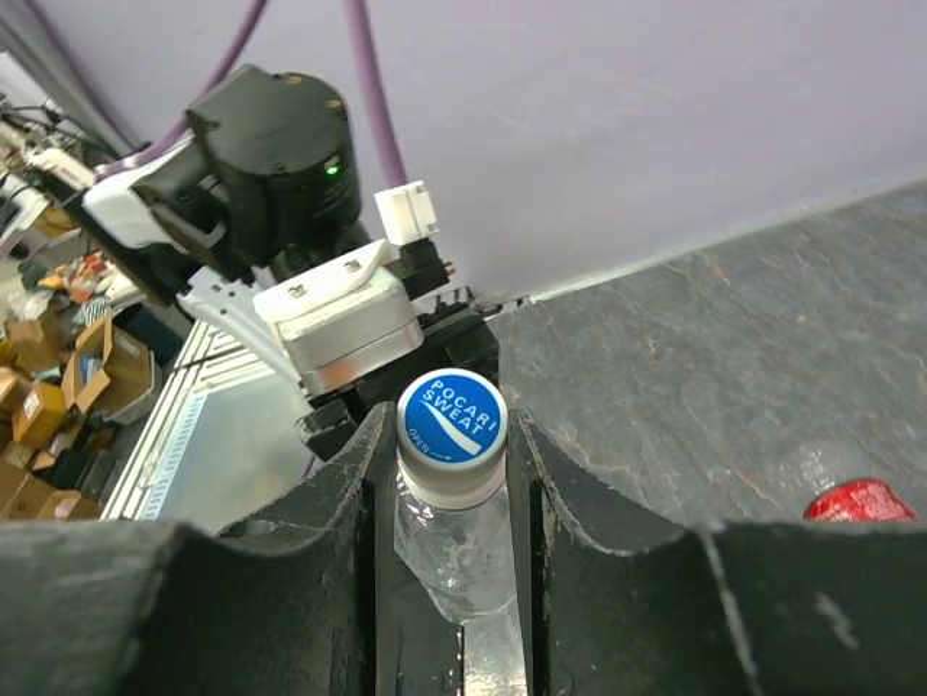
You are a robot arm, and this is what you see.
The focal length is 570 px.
With depth measured from the camera, does `depth(the blue logo seen at x=452, y=412) > depth(the red label seen at x=866, y=499)` hold? Answer in JSON.
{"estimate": "no"}
If the blue logo seen at x=452, y=412 is towed to the right on screen, is it being pulled toward the red label seen at x=866, y=499? Answer in JSON.
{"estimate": "yes"}
If the blue logo seen at x=452, y=412 slides left in the image, does the sideways gap between it and the red label seen at x=866, y=499 get smaller? Answer in JSON.
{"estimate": "no"}
